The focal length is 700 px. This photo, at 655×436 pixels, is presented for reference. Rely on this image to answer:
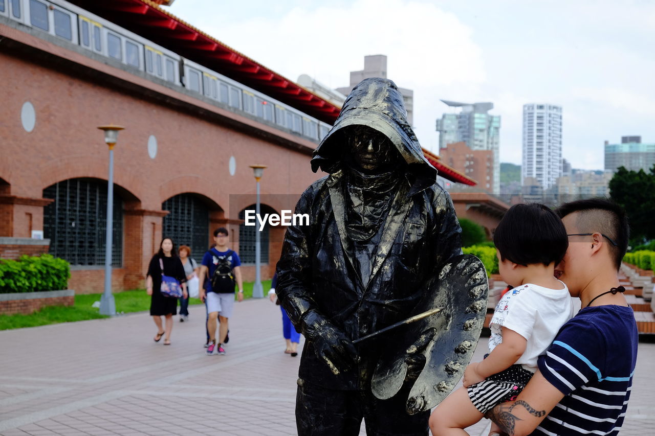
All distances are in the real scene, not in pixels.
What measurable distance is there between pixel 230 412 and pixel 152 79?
17.9m

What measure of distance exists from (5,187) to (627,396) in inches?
679

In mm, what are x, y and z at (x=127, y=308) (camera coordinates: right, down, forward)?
(-4847, 2210, 17016)

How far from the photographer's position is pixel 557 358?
193 cm

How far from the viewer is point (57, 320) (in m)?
13.9

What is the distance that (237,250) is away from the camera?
29500 mm

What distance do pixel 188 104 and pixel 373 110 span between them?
22.7m

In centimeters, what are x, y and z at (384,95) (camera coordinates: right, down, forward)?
(21, -46, 265)

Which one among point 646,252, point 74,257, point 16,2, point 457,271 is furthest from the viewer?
point 646,252

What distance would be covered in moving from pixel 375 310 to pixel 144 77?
20866mm

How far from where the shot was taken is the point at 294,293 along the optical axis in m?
2.64

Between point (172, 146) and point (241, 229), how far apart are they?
7275 mm

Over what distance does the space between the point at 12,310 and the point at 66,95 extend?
7.74m

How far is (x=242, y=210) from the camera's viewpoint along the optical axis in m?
29.1

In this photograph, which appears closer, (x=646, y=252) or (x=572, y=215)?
(x=572, y=215)

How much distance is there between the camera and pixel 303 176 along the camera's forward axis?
36.1 m

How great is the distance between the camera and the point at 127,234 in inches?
879

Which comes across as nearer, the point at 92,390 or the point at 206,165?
the point at 92,390

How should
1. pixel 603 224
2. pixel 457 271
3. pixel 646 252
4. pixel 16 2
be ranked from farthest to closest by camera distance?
pixel 646 252, pixel 16 2, pixel 457 271, pixel 603 224

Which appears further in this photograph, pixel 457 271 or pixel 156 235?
pixel 156 235

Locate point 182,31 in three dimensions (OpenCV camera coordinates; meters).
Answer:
(-4.60, -5.92, 22.25)

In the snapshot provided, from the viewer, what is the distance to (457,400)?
2.12 m

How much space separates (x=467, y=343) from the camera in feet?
7.50
